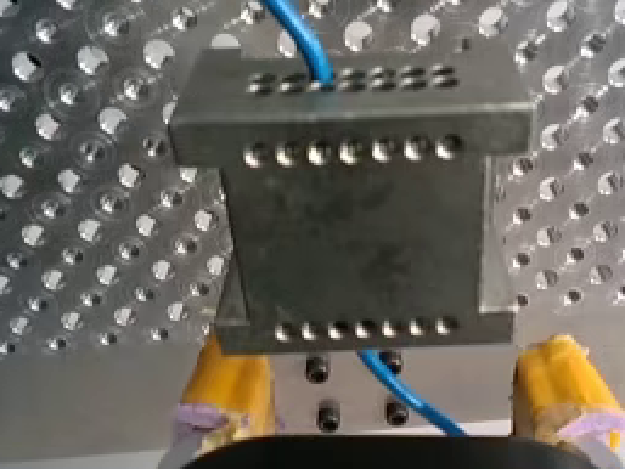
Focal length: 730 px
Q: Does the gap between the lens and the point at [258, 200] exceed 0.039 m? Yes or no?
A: Yes.
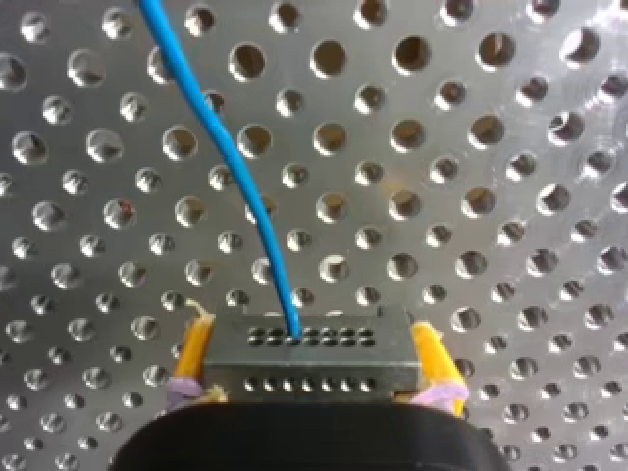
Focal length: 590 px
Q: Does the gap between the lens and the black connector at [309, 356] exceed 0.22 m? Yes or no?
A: No.
